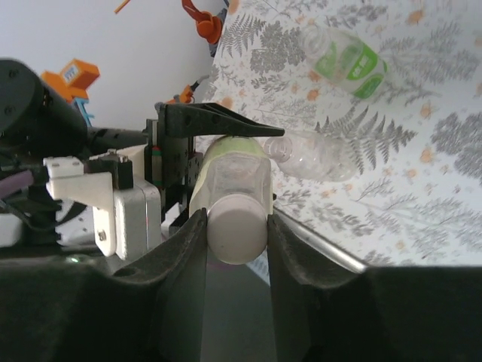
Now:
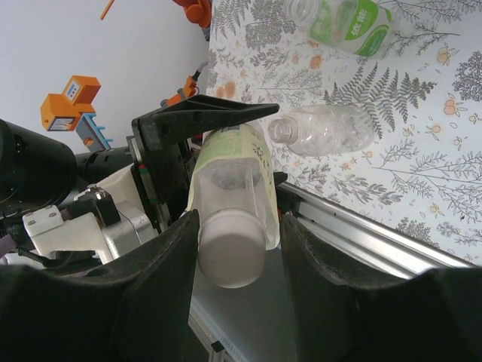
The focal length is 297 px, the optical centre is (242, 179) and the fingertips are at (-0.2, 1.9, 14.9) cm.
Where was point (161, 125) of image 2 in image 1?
[185, 115]
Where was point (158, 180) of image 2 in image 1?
[166, 166]
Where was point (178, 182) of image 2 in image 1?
[180, 175]
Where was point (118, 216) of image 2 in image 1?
[132, 183]
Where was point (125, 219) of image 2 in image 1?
[137, 188]
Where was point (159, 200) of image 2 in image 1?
[162, 185]
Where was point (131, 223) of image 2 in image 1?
[143, 192]
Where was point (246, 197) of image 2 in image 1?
[254, 187]
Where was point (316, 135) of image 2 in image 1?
[306, 159]
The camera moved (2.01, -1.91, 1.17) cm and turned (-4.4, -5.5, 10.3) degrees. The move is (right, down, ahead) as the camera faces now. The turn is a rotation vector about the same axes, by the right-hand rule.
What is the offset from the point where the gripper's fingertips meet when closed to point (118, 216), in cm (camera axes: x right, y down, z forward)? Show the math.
In image 1: (132, 183)
Lens distortion: small
With the camera's turn undone = (132, 183) rotated by (4.4, 5.5, -10.3) degrees = (164, 177)
Shift in x = 164 - 118 = 46 px
Pixels from centre = 164 - 242 = -78 px
Depth = (focal length * move right - pixels from centre * move ahead) / shift = (297 * 2.01 - (-78) * 1.17) / 46 = (596.97 - (-91.26)) / 46 = 688.23 / 46 = 15.0 cm
Right of the camera = (x - centre x) * depth / focal length = (118 - 242) * 15.0 / 297 = -6.3 cm
Down from the camera = (y - centre y) * depth / focal length = (216 - 179) * 15.0 / 297 = 1.9 cm
From the fingertips = (right, down, depth) - fingertips = (-6.3, 1.9, 15.0) - (-0.2, 1.9, 14.9) = (-6.1, 0.0, 0.1) cm
Between the fingers? no
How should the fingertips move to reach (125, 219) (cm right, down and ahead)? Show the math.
In image 1: (137, 188)
Lens distortion: small
With the camera's turn undone = (137, 188) rotated by (4.4, 5.5, -10.3) degrees = (169, 181)
Shift in x = 169 - 125 = 44 px
Pixels from centre = 169 - 242 = -73 px
Depth = (focal length * move right - pixels from centre * move ahead) / shift = (297 * 2.01 - (-73) * 1.17) / 44 = (596.97 - (-85.41)) / 44 = 682.38 / 44 = 15.5 cm
Right of the camera = (x - centre x) * depth / focal length = (125 - 242) * 15.5 / 297 = -6.1 cm
Down from the camera = (y - centre y) * depth / focal length = (219 - 179) * 15.5 / 297 = 2.1 cm
From the fingertips = (right, down, depth) - fingertips = (-6.1, 2.1, 15.5) - (-0.2, 1.9, 14.9) = (-5.9, 0.2, 0.6) cm
Between the fingers? no
